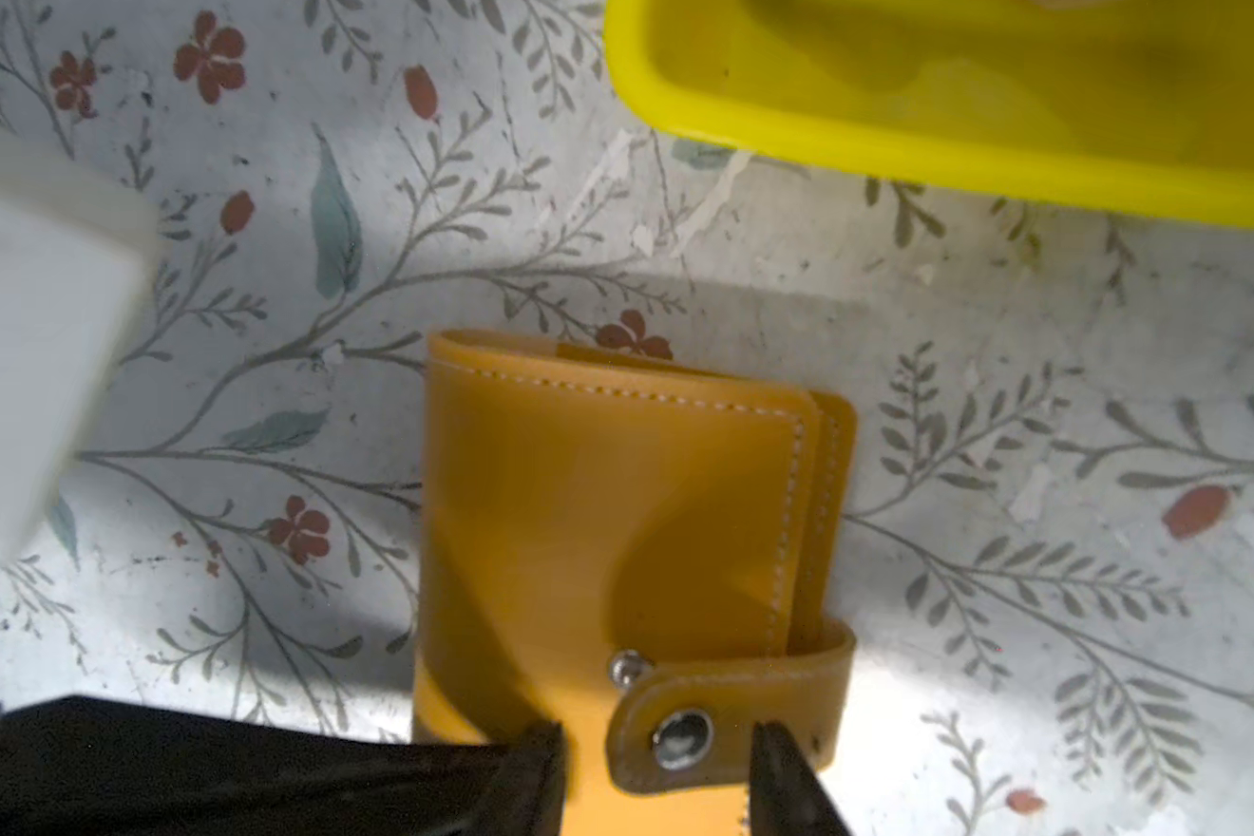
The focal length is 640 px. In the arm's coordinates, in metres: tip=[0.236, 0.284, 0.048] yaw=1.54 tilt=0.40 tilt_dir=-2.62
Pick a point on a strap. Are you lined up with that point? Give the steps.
Strap: pixel (794, 690)
Where the gripper would land: (660, 735)
Offset right in the picture ~ 0.020 m
Offset up in the picture ~ 0.003 m
Picture right, in the arm's axes = (cos(yaw), sin(yaw)) = (cos(1.54), sin(1.54)) = (0.031, 1.000)
Picture up, in the arm's axes = (-sin(yaw), cos(yaw)) = (-1.000, 0.031)
Move = offset right * picture right + offset up * picture up = 0.020 * (0.031, 1.000) + 0.003 * (-1.000, 0.031) = (-0.002, 0.020) m
Goal = tip + move = (0.236, 0.284) + (-0.002, 0.020) = (0.234, 0.304) m
Distance to move = sqrt((-0.002)**2 + 0.020**2) = 0.02010 m
Lined up (within 0.02 m)? 0.02010 >= 0.02, so no
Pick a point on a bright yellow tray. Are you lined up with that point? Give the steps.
Bright yellow tray: pixel (984, 92)
Where the gripper would land: (660, 735)
Offset right in the picture ~ 0.049 m
Offset up in the picture ~ 0.096 m
Picture right, in the arm's axes = (cos(yaw), sin(yaw)) = (cos(1.54), sin(1.54)) = (0.031, 1.000)
Picture up, in the arm's axes = (-sin(yaw), cos(yaw)) = (-1.000, 0.031)
Move = offset right * picture right + offset up * picture up = 0.049 * (0.031, 1.000) + 0.096 * (-1.000, 0.031) = (-0.094, 0.052) m
Goal = tip + move = (0.236, 0.284) + (-0.094, 0.052) = (0.142, 0.336) m
Distance to move = sqrt((-0.094)**2 + 0.052**2) = 0.107 m
Lined up (within 0.02 m)? 0.107 >= 0.02, so no
